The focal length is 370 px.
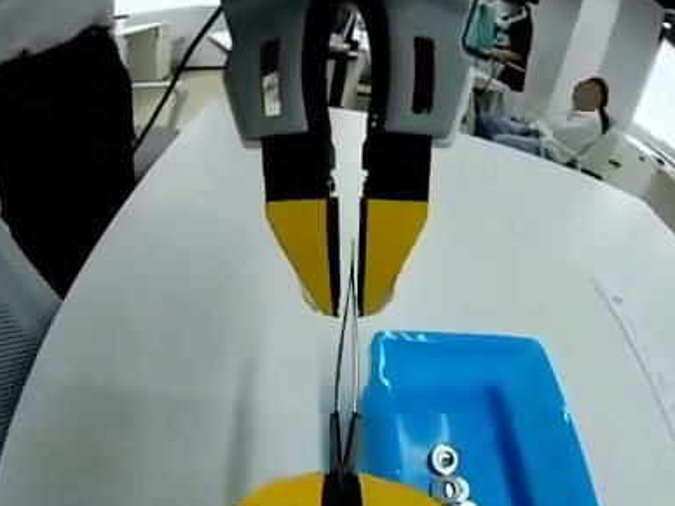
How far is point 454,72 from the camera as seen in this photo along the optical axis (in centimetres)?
10.7

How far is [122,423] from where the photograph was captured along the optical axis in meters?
0.181

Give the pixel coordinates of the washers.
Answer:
(452, 505)

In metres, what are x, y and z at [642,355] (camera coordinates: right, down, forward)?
(0.349, 0.100, 0.302)

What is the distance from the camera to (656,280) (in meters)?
0.450

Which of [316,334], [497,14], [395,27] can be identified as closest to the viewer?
[395,27]

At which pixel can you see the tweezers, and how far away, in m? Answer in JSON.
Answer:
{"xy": [344, 382], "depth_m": 0.232}

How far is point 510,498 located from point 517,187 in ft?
1.700

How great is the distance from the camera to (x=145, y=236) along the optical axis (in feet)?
1.057

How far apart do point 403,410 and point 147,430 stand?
0.164m

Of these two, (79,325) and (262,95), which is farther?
(79,325)

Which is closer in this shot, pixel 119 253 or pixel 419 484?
pixel 419 484

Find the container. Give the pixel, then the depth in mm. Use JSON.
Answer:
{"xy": [525, 409], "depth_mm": 208}

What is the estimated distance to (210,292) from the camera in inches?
10.97

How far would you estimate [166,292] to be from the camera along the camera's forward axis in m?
0.272

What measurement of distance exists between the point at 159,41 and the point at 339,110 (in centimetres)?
378.8

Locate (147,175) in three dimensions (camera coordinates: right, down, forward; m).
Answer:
(-0.236, -0.104, 0.413)

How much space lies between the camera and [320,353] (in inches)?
9.85

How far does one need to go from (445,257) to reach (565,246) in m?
0.224

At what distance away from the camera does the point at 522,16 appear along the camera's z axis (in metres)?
1.619
